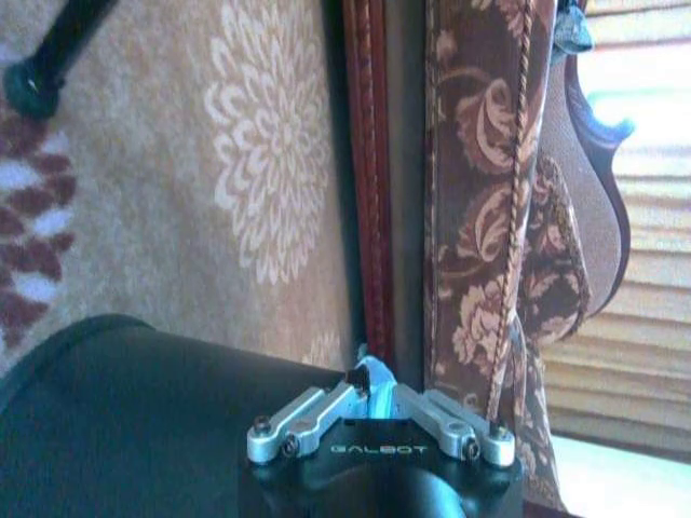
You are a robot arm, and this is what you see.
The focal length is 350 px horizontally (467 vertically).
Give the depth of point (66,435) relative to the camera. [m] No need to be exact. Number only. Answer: 0.26
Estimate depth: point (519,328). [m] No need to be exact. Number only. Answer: 1.16
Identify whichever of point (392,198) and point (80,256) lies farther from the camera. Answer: point (392,198)
